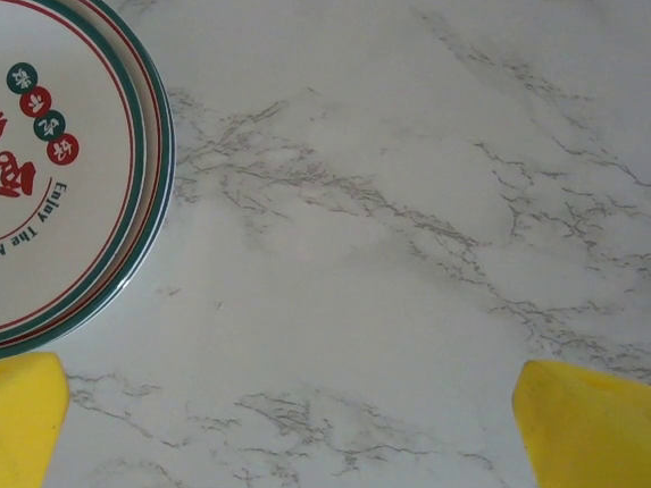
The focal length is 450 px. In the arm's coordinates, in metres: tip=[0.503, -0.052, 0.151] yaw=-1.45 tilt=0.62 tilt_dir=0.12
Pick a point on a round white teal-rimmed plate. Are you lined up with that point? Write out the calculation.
Round white teal-rimmed plate: pixel (84, 2)
Spot straight below the gripper: (291, 327)
Gap right in the picture ~ -0.103 m
Gap up in the picture ~ 0.159 m
Picture right, in the arm's axes = (cos(yaw), sin(yaw)) = (cos(-1.45), sin(-1.45)) = (0.121, -0.993)
Picture up, in the arm's axes = (-sin(yaw), cos(yaw)) = (0.993, 0.121)
Move = gap right * picture right + gap up * picture up = -0.103 * (0.121, -0.993) + 0.159 * (0.993, 0.121) = (0.145, 0.122) m
Goal = tip + move = (0.503, -0.052) + (0.145, 0.122) = (0.648, 0.070) m
Length of the move = sqrt(0.145**2 + 0.122**2) = 0.189 m
Lined up (within 0.02 m)? 0.189 >= 0.02, so no
